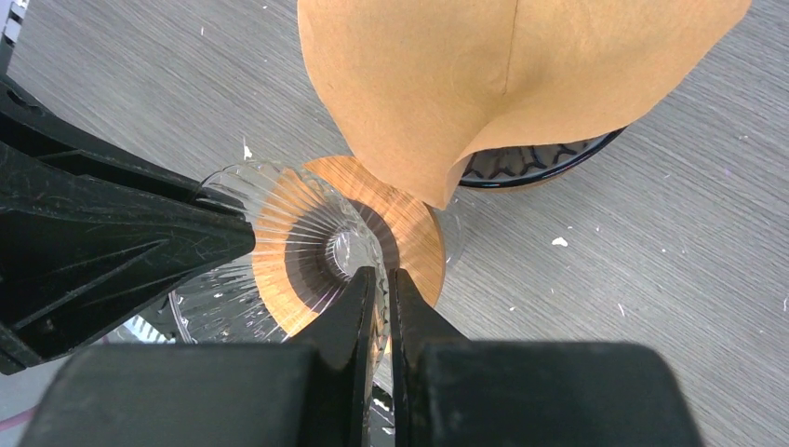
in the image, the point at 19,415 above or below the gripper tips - below
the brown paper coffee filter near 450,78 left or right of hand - right
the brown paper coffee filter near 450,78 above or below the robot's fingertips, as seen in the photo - above
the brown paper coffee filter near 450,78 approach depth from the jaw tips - 1.6 cm
